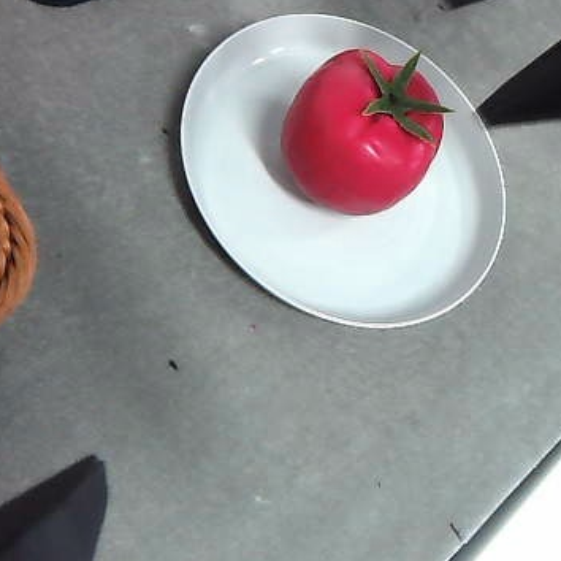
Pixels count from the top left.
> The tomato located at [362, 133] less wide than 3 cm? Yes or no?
No.
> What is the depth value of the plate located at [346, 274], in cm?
37.9 cm.
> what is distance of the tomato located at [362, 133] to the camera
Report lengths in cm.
34.0 cm.
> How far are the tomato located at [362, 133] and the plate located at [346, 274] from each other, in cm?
7.7 cm.
